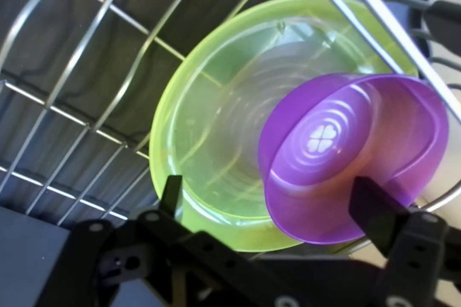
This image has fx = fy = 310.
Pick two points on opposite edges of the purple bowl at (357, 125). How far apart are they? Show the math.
Real span ≈ 11.6 cm
Opposite edges: (258, 158), (441, 158)
Span in the image = 441 - 258 = 183 px
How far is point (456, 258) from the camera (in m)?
0.112
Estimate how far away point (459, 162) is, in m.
0.256
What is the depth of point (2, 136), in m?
0.247
